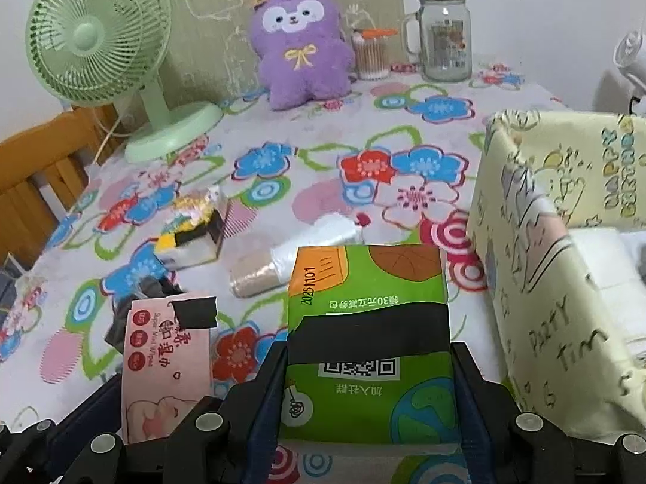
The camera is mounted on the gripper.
> Out of the green tissue pack at (369, 338) and the purple plush at (299, 46), which is the smaller object in actual size?
the green tissue pack
> would the purple plush at (299, 46) travel farther from the camera or closer to it on its way to the green tissue pack at (369, 338)?
closer
> Does the purple plush at (299, 46) need to move down or up in the image so that it reaches the green tissue pack at (369, 338)?
down
